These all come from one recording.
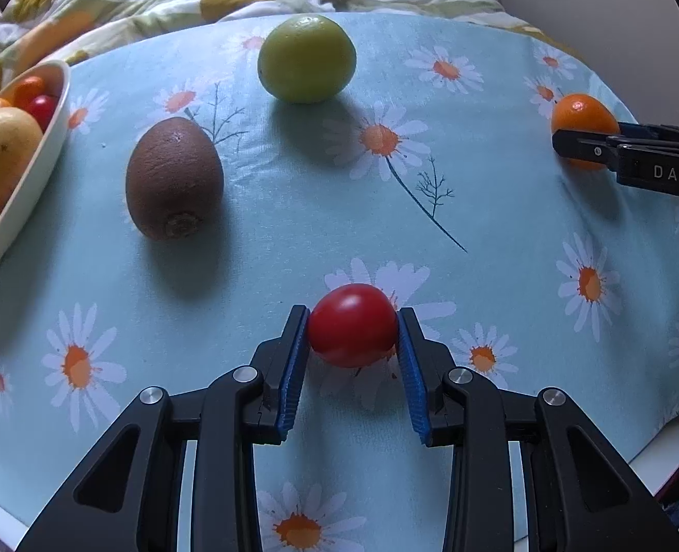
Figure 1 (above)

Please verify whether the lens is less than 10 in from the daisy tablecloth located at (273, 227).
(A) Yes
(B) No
A
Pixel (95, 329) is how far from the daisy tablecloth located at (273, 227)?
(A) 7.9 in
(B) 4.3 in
B
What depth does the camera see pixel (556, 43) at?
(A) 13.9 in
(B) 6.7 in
A
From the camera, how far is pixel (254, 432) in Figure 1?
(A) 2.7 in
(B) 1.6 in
A
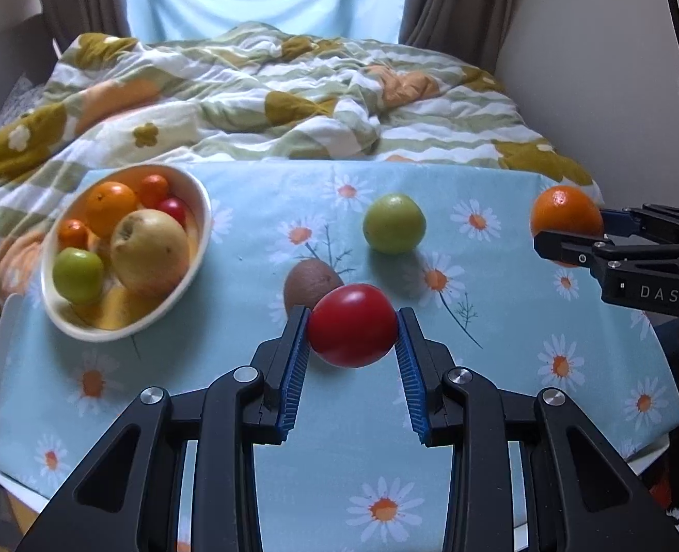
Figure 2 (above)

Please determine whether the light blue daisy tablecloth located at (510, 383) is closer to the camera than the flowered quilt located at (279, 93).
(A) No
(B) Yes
B
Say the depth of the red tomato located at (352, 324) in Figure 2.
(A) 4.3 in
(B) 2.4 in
A
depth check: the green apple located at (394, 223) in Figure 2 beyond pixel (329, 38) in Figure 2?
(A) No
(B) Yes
A
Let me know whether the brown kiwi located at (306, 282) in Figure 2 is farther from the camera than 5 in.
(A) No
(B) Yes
B
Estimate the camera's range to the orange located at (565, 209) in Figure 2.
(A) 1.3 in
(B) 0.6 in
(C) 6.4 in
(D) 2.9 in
C
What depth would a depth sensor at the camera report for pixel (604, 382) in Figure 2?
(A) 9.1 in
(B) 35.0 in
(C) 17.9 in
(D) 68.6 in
A
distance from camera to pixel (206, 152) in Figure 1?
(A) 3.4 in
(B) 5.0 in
B
